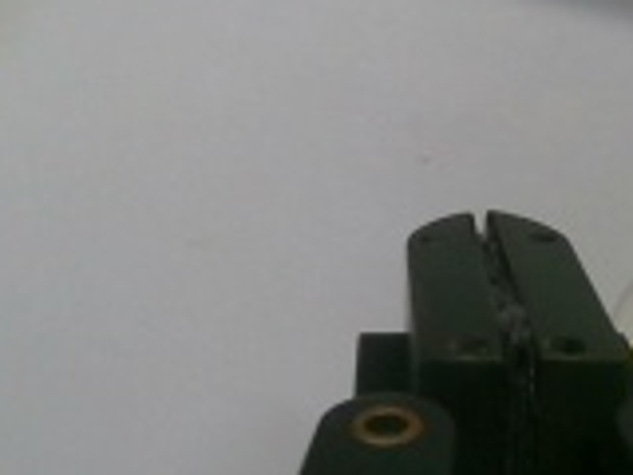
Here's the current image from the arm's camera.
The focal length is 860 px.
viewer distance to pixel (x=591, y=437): 7.6 cm
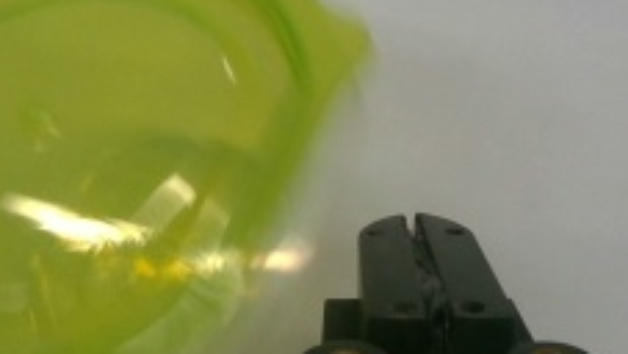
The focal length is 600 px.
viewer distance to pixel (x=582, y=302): 14.1 cm
